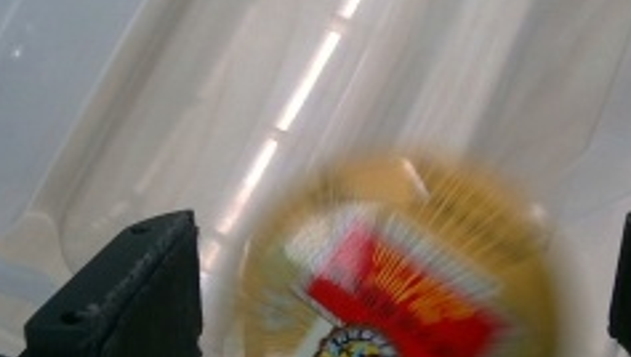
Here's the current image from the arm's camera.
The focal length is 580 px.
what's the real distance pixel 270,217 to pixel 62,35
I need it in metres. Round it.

It comes to 0.12 meters.

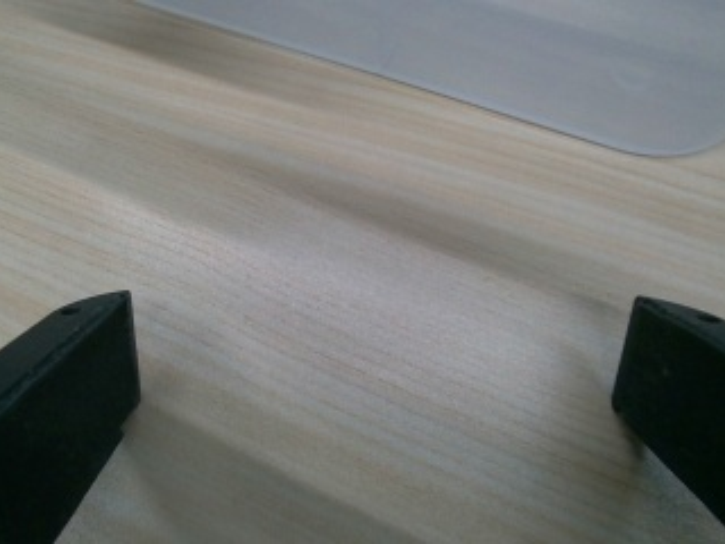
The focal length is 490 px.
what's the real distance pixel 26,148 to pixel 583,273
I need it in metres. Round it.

It comes to 0.14 meters.

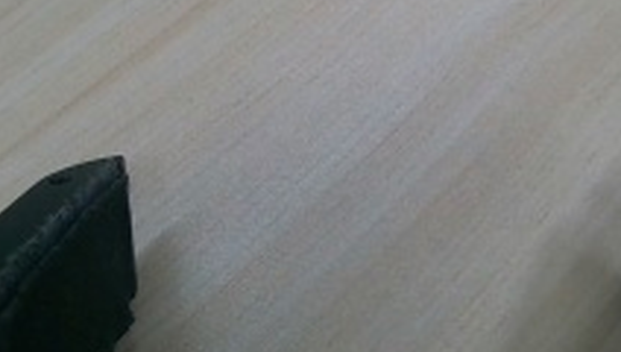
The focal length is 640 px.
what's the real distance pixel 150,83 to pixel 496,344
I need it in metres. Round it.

It comes to 0.08 meters.

